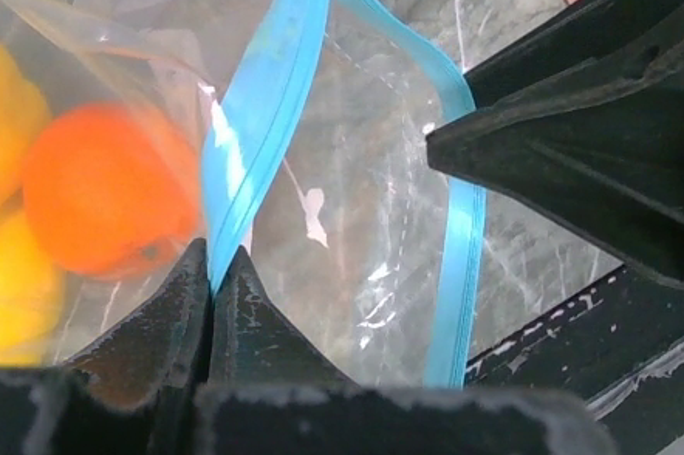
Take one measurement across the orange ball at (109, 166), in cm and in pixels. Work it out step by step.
Real span ≈ 7.5 cm
Endpoints: (107, 102), (113, 278)
Span in the image = √((113 − 107)² + (278 − 102)²) = 176 px
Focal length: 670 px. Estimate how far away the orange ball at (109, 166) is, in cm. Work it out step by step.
Depth = focal length × real span ÷ span in the image = 670 × 7.5 ÷ 176 = 28.6 cm
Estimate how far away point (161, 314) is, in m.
0.099
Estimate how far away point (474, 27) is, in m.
0.388
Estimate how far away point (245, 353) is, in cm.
8.5
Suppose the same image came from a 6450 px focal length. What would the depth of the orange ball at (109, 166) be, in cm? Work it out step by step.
Depth = focal length × real span ÷ span in the image = 6450 × 7.5 ÷ 176 = 274.9 cm
